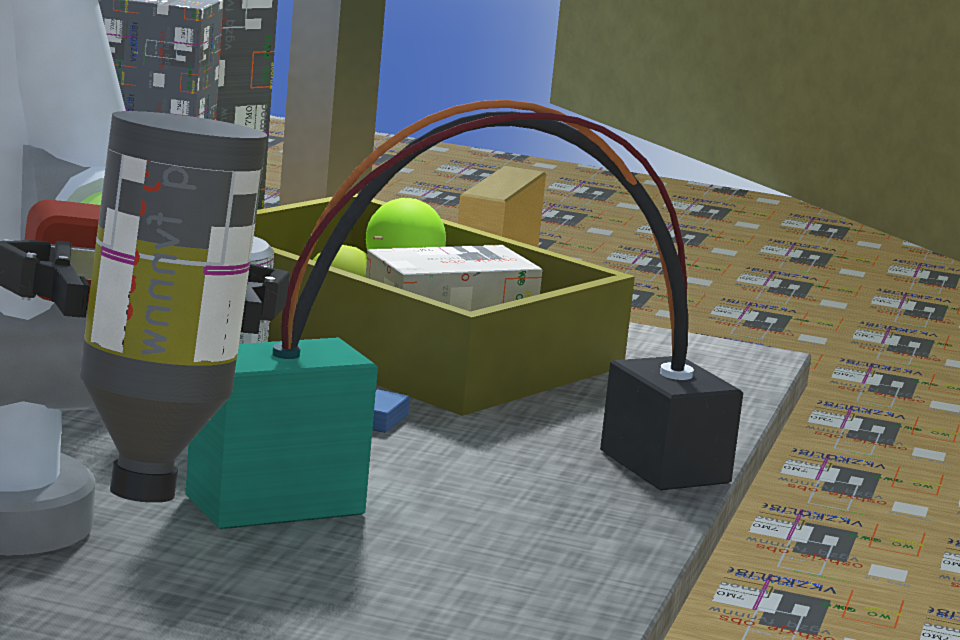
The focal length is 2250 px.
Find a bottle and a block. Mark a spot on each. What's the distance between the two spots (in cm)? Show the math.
Bottle: at (168, 287), depth ≈ 99.3 cm
Block: at (389, 410), depth ≈ 158.3 cm
Offset in the image plane ≈ 10.7 cm
Depth offset = 158.3 − 99.3 = 59.0 cm
Straight-line distance = √(offset in the image plane² + depth offset²) = √(10.7² + 59.0²) = 60.0 cm
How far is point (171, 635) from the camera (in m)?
1.234
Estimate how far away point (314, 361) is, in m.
1.393
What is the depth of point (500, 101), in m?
1.375
